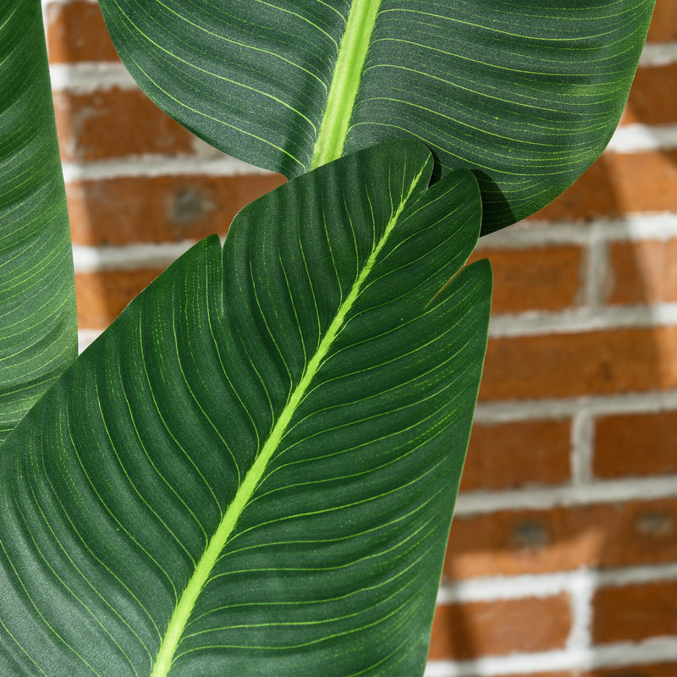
[INFO] the surface at (x=103, y=491) camera range (millimeters): 568
[INFO] depth diff the orange brick at (x=159, y=206) - the surface at (x=55, y=234) (millimeters): 247
[INFO] the surface at (x=244, y=48) z-depth (millimeters): 600
[INFO] dist the surface at (x=244, y=48) to the orange brick at (x=159, y=206) (millimeters): 283
